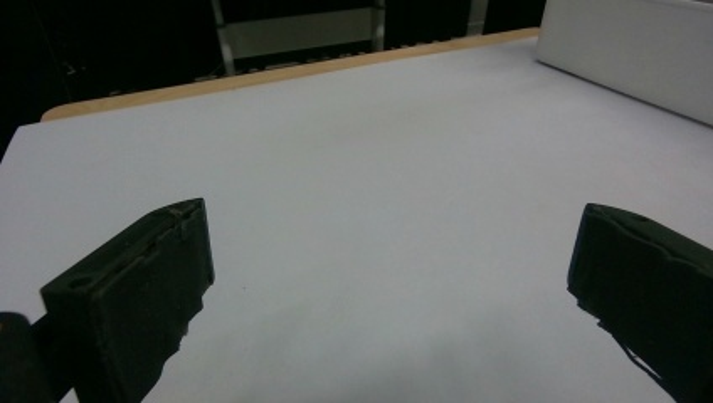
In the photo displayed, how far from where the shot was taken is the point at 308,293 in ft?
0.64

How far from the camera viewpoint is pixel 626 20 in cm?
36.4

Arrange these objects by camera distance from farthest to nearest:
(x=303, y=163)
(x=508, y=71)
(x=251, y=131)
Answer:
(x=508, y=71) → (x=251, y=131) → (x=303, y=163)

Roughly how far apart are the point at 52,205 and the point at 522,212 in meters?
0.32

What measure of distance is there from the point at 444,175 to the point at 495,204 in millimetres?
44

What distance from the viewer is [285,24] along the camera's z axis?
5.356 ft

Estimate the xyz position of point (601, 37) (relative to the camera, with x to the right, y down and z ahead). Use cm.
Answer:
(26.3, -17.7, 38.9)

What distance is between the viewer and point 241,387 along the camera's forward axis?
15.6 centimetres

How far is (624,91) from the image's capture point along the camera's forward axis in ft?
1.26

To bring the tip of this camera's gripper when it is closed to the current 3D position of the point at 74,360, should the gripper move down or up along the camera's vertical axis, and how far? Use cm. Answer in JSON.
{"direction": "down", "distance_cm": 2.3}

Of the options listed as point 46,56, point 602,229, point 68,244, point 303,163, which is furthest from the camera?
point 46,56

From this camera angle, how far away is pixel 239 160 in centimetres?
29.4

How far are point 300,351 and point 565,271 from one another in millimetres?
152

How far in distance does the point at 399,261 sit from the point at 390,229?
2.7cm

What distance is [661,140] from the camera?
12.51 inches

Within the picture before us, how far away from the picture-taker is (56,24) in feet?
4.92

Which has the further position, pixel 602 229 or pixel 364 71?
pixel 364 71

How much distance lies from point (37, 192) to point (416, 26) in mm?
2400

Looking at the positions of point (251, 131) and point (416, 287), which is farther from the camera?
point (251, 131)

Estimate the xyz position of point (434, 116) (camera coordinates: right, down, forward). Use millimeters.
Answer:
(75, -83, 353)

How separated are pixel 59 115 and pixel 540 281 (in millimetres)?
493

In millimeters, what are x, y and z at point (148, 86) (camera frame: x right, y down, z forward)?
(-926, -516, 1616)

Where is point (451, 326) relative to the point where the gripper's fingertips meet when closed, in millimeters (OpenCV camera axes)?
(37, 59, 67)

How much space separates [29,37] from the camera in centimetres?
102.0

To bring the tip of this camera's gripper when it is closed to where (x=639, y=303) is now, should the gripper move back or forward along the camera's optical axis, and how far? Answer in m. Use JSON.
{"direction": "back", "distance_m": 0.041}

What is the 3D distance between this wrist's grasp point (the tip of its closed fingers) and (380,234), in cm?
11.8

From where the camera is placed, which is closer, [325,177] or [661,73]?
[325,177]
